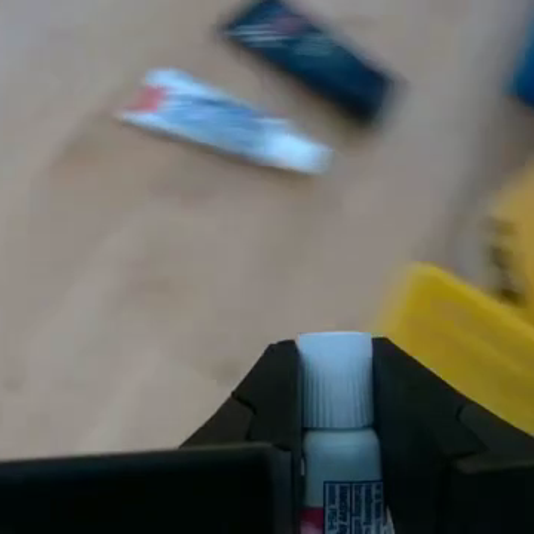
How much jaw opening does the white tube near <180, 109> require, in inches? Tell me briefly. 1.1 in, roughly.
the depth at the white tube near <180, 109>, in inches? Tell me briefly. I'd say 9.8 in.
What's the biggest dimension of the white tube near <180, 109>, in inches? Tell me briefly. I make the white tube near <180, 109> about 4.1 in.
